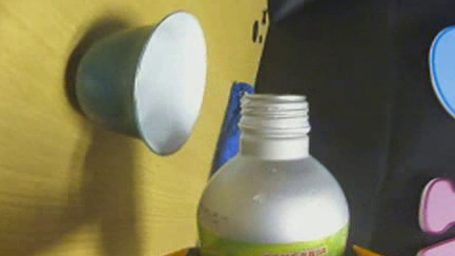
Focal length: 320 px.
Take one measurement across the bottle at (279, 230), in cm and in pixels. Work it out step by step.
True span ≈ 5.9 cm
Edges: (199, 230), (347, 230)
Apparent span = 347 - 199 = 148 px
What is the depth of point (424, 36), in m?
0.62
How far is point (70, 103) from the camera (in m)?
0.14
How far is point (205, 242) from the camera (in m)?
0.12
